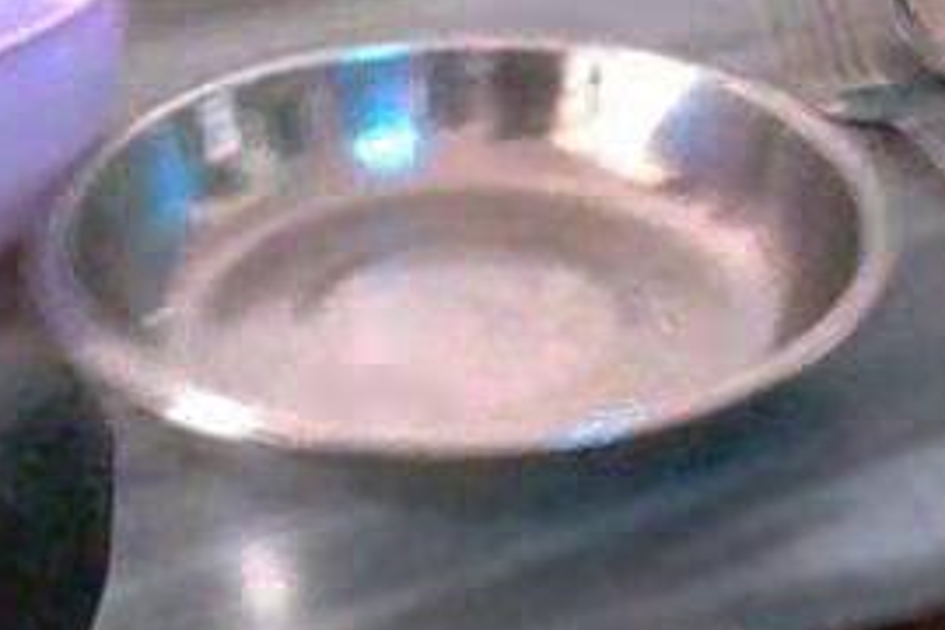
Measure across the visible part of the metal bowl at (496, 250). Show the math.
Real size ≈ 15.1 cm
Endpoints: (40, 250), (890, 250)
Size in the image = 890 − 40 = 850 px
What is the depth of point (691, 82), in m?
0.302
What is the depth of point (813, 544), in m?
0.230
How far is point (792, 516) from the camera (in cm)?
23.2
